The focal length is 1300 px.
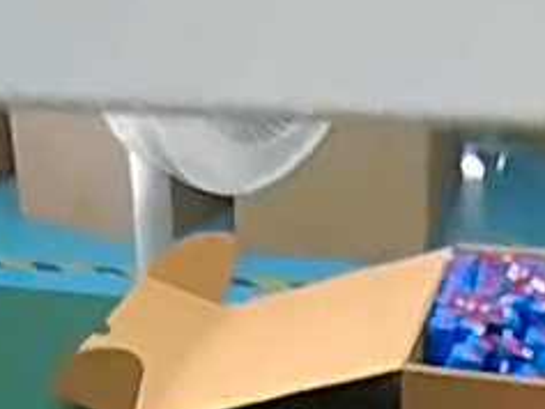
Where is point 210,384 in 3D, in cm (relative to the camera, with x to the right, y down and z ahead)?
(-4.5, 13.0, 93.3)

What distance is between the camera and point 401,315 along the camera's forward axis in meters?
0.975

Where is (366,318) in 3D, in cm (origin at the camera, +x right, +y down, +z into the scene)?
(7.0, 8.5, 98.0)

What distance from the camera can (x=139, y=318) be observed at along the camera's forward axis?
38.57 inches

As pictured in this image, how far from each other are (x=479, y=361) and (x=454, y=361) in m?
0.015

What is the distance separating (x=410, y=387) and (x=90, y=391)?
22.1 cm

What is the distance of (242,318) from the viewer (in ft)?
3.253

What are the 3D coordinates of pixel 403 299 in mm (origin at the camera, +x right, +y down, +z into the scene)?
(97, 71, 981)

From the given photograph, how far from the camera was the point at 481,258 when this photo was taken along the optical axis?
0.943m

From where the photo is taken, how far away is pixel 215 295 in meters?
1.010

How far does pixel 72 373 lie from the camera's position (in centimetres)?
88.0

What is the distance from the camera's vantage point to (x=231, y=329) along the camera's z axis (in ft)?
3.222

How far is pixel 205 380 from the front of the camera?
93.3cm

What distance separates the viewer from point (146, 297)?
99.8 centimetres
